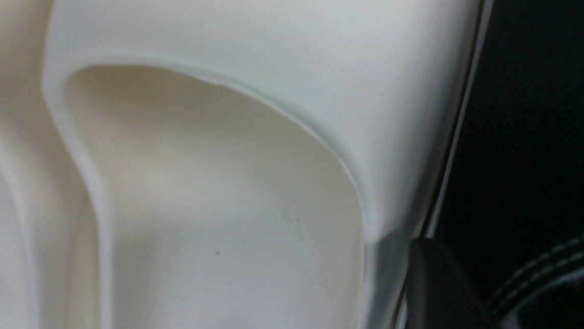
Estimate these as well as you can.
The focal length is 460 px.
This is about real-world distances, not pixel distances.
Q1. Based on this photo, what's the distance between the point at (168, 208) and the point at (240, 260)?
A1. 35 millimeters

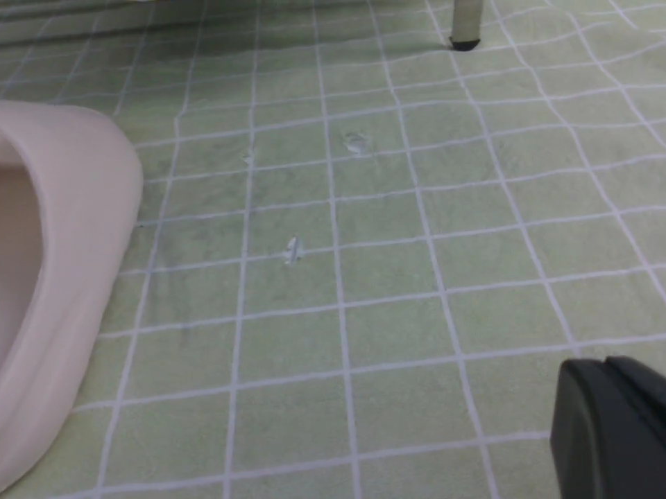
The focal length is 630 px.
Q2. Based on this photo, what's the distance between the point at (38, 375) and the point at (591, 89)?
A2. 381 millimeters

